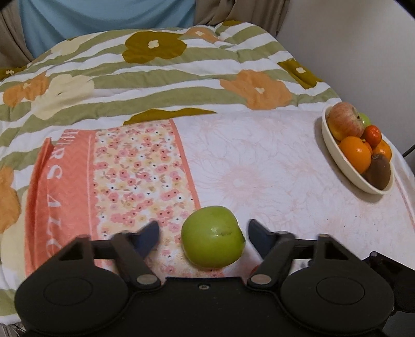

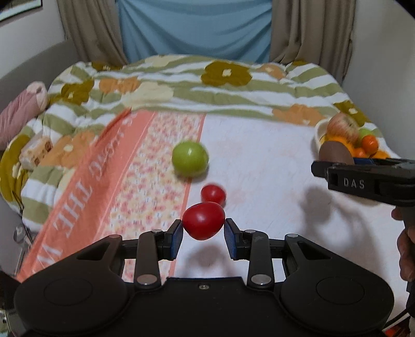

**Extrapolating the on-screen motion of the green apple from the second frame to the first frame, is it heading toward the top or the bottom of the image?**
the bottom

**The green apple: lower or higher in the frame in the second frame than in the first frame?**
higher

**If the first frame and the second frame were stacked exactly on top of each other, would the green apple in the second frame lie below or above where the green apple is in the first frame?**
above

